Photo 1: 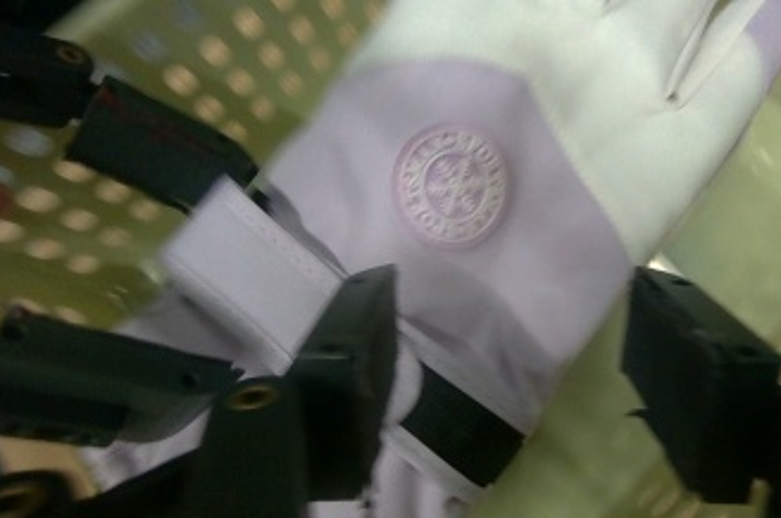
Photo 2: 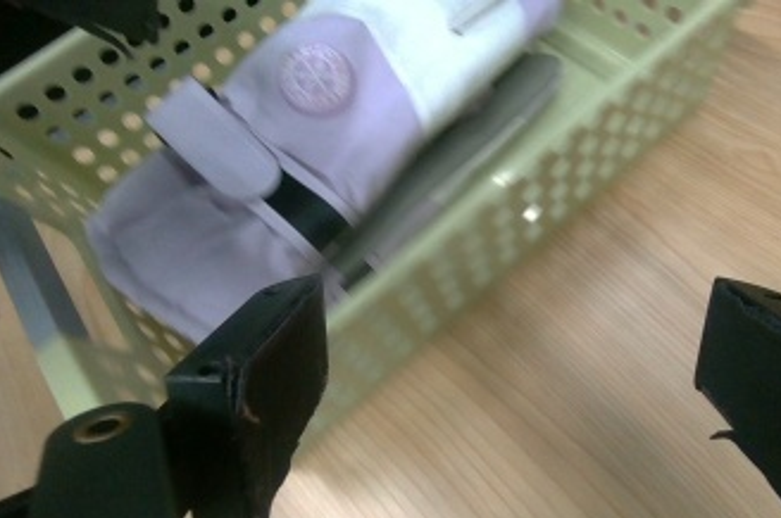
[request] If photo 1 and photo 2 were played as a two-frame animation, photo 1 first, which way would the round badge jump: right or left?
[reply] left
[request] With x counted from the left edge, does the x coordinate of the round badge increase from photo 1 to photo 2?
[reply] no
